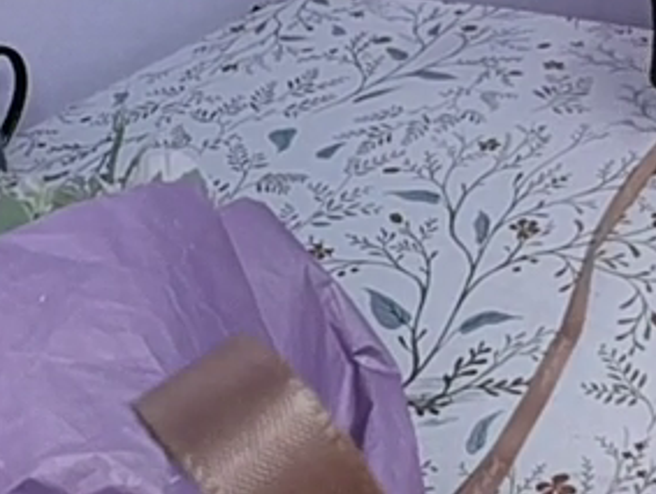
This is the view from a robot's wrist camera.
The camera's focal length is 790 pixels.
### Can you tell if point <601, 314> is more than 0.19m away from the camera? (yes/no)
yes

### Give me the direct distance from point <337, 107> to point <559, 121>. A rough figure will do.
0.15m

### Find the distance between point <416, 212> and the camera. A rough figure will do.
0.42m

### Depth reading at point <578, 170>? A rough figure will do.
0.43m

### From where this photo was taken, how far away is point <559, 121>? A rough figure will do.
0.48m

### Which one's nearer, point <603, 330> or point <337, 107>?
point <603, 330>

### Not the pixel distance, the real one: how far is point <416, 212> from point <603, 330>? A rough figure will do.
0.13m

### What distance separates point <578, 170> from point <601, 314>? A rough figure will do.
0.12m

